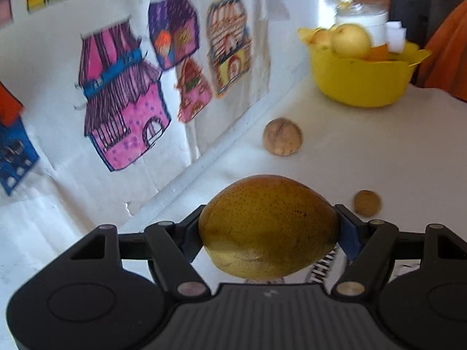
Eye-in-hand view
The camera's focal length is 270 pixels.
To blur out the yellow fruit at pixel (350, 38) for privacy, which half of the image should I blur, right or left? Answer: Right
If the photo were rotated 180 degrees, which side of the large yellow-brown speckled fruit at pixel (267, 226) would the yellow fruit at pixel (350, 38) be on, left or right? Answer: Left
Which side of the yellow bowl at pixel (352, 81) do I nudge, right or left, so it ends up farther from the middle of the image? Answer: Left
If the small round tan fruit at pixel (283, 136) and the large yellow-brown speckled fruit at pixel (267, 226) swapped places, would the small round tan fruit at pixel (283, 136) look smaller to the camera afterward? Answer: No
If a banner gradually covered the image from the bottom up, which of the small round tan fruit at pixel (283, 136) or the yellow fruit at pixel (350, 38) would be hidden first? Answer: The small round tan fruit
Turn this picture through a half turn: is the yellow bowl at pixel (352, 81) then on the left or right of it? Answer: Left
